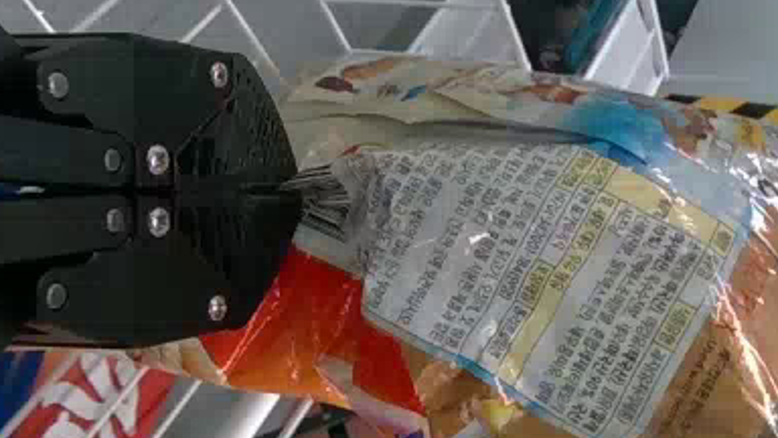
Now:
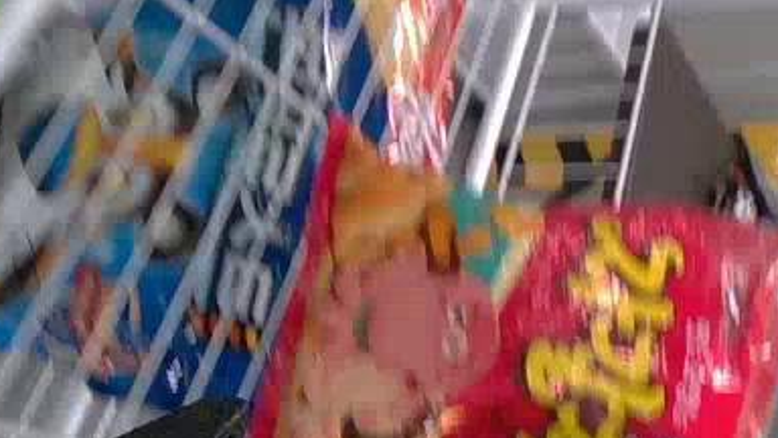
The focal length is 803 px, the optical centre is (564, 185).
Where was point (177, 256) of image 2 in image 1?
out of view
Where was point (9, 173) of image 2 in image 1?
out of view
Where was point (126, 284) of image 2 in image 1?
out of view
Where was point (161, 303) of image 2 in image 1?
out of view
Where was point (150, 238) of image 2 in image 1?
out of view
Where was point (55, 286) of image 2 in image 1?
out of view
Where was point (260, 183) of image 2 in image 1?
out of view
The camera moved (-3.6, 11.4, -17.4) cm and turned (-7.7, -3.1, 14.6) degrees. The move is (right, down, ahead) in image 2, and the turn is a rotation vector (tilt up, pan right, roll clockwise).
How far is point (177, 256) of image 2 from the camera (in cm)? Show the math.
Match in image 1: out of view, so can't triangulate
Depth by eye ≈ 39.4 cm
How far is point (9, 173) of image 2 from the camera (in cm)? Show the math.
Match in image 1: out of view, so can't triangulate
Depth by eye ≈ 41.5 cm
